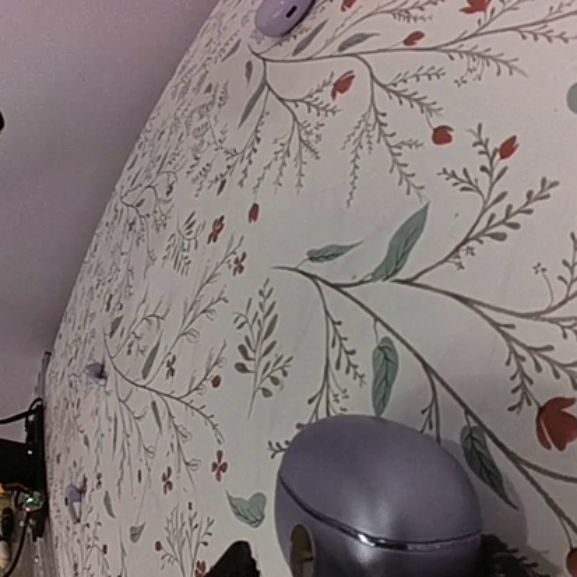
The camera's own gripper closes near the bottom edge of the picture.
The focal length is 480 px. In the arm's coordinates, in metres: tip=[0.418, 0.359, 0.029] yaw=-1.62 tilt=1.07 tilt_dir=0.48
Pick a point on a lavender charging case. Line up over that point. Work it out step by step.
Lavender charging case: at (376, 507)
Going straight down, the gripper lands at: (363, 561)
Error right in the image ≈ 0.014 m
Error up in the image ≈ 0.012 m
Image right, in the arm's axes = (cos(yaw), sin(yaw)) = (cos(-1.62), sin(-1.62)) = (-0.049, -0.999)
Image up, in the arm's axes = (-sin(yaw), cos(yaw)) = (0.999, -0.049)
Move = error right × image right + error up × image up = 0.014 × (-0.049, -0.999) + 0.012 × (0.999, -0.049) = (0.011, -0.015) m
Goal = tip + move = (0.418, 0.359) + (0.011, -0.015) = (0.429, 0.344) m
Distance to move = √(0.011² + (-0.015)²) = 0.019 m
Lined up before moving (within 0.02 m)? 0.019 < 0.02, so yes
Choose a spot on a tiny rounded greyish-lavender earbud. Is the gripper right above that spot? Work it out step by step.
Tiny rounded greyish-lavender earbud: at (287, 4)
Going straight down, the gripper lands at: (363, 561)
Error right in the image ≈ -0.060 m
Error up in the image ≈ 0.293 m
Image right, in the arm's axes = (cos(yaw), sin(yaw)) = (cos(-1.62), sin(-1.62)) = (-0.049, -0.999)
Image up, in the arm's axes = (-sin(yaw), cos(yaw)) = (0.999, -0.049)
Move = error right × image right + error up × image up = -0.060 × (-0.049, -0.999) + 0.293 × (0.999, -0.049) = (0.296, 0.046) m
Goal = tip + move = (0.418, 0.359) + (0.296, 0.046) = (0.714, 0.405) m
Distance to move = √(0.296² + 0.046²) = 0.300 m
Lined up (within 0.02 m)? 0.300 ≥ 0.02, so no
